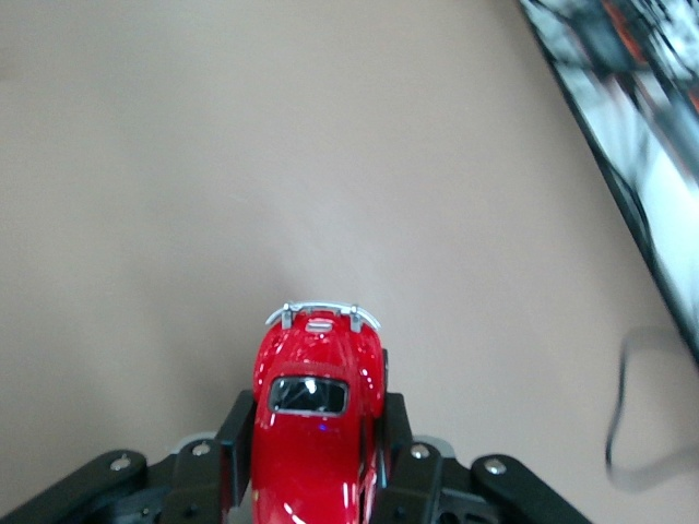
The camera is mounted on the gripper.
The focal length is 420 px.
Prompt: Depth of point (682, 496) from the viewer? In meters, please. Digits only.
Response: 0.383

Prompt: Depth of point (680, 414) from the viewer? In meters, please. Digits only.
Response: 0.389

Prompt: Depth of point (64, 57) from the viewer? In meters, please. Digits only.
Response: 0.356

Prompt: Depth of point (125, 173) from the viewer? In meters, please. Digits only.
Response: 0.354

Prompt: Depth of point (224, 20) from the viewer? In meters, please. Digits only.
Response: 0.373

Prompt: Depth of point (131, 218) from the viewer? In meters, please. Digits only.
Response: 0.352

